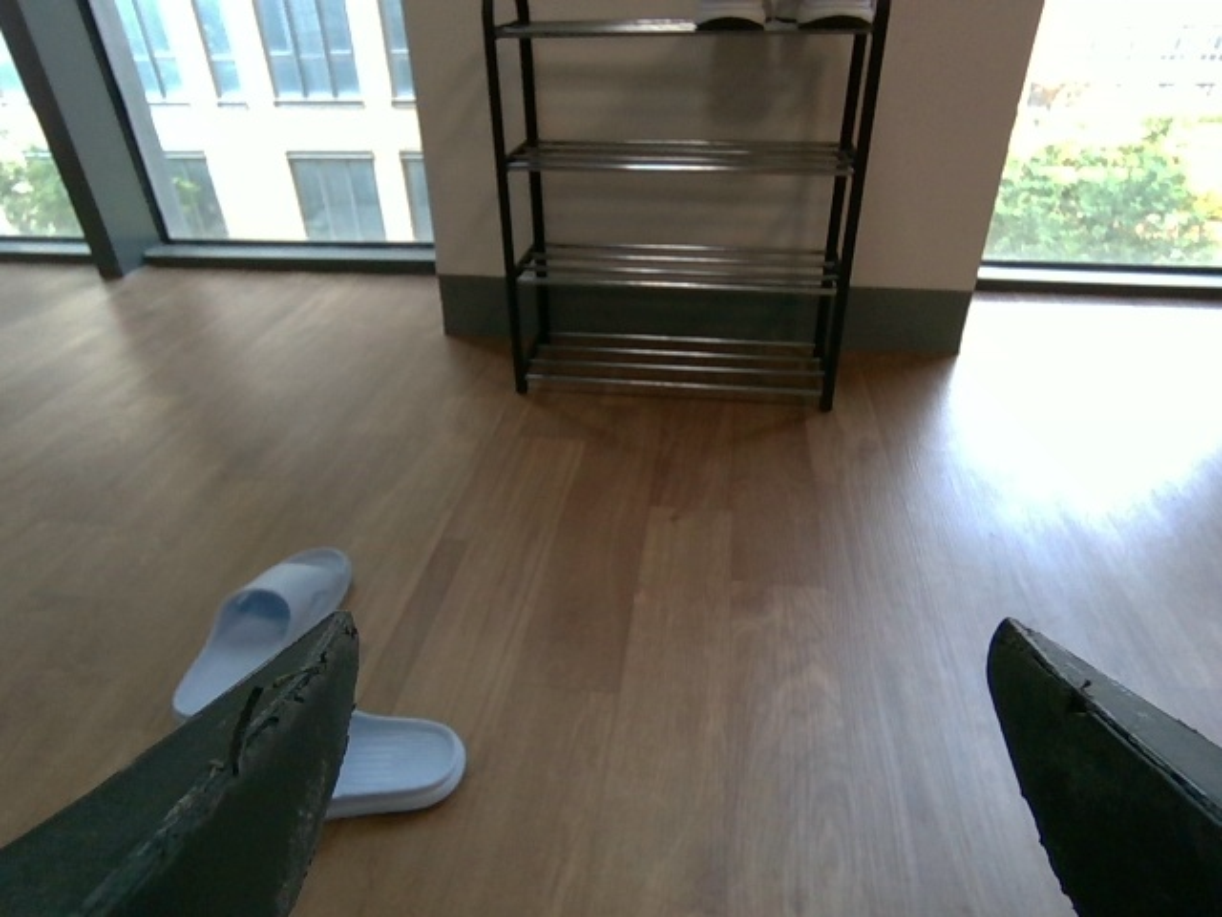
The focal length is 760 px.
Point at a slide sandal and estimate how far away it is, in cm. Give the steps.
Pixel: (287, 600)
Edges: (185, 674), (346, 558)
Size in the image = sqrt((346 - 185)^2 + (674 - 558)^2) = 198 px
True size ≈ 19.8 cm
Depth = focal length * true size / size in the image = 760 * 19.8 / 198 = 76.0 cm
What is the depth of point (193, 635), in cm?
80.3
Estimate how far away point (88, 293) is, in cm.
161.8
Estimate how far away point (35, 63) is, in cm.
146.5
